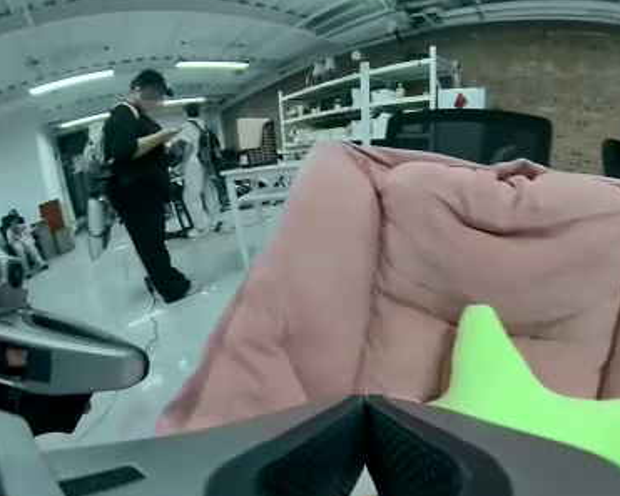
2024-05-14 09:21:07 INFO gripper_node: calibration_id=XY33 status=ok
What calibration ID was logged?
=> It was XY33.
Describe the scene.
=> A wide-angle view shows a bright indoor workspace with a glossy floor, ceiling lights and shelving along the back. Padded pink fabric and a bright green object fill much of the foreground, next to dark gripper jaws. A person in dark clothes and a cap stands on the left, with other people further back.
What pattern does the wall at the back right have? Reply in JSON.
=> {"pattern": "brick"}
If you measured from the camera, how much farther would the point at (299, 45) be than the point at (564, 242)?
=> 377 centimeters
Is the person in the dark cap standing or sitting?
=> The person is standing.
